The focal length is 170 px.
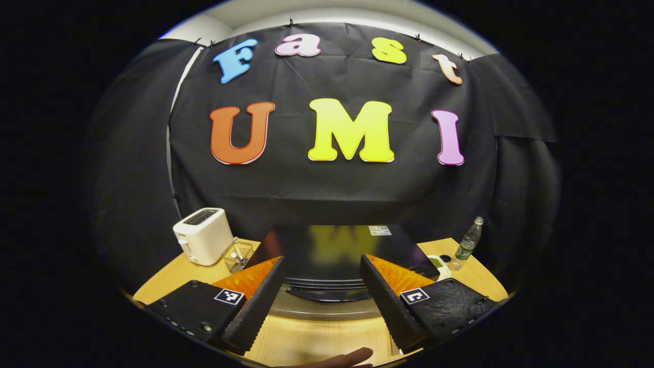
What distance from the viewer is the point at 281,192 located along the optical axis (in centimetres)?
63.1

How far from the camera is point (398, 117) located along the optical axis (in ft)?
1.915

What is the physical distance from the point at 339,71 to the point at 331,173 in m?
0.510

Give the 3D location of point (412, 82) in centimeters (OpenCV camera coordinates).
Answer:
(41.4, -56.2, 53.5)

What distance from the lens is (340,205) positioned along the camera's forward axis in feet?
2.086

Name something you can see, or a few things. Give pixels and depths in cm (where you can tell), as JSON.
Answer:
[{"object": "wooden table", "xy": [317, 340]}, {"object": "small wire basket", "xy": [238, 255]}, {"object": "white toaster", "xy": [200, 235], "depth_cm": 35.5}, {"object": "electric oven", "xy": [334, 255], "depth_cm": 26.3}]

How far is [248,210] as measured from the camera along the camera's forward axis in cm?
64.1

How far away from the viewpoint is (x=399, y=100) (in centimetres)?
56.7

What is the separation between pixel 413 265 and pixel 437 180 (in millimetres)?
570

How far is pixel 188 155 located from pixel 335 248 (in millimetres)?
806

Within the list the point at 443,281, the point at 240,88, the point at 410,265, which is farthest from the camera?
the point at 240,88

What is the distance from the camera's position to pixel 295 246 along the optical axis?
0.295 m

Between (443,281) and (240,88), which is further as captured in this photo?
(240,88)

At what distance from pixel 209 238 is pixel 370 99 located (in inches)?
32.79

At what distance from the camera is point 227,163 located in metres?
0.597

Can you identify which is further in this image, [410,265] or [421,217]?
[421,217]

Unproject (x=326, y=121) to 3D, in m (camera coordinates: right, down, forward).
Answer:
(0.006, -0.286, 0.586)

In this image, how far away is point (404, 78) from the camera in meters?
0.533
